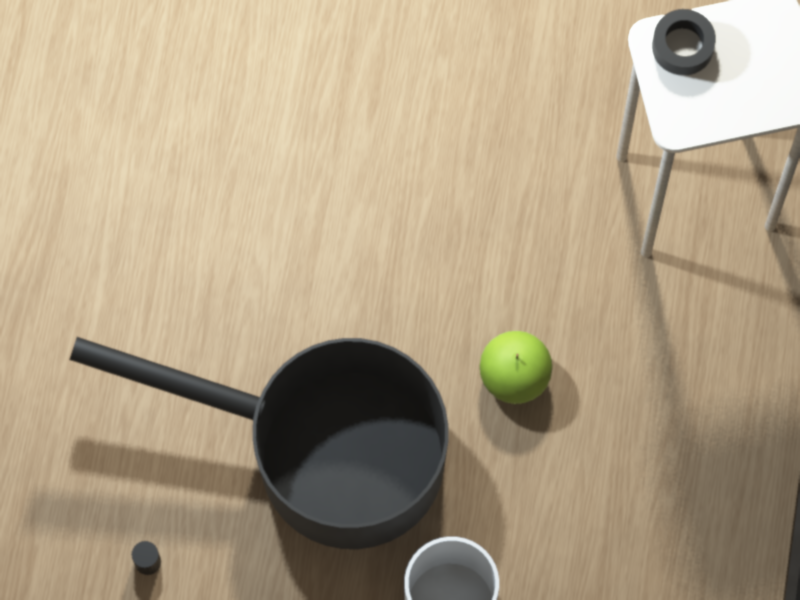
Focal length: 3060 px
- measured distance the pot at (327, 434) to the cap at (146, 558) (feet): 0.7
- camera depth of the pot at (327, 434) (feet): 9.0
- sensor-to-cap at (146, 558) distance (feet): 8.8
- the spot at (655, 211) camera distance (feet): 8.8
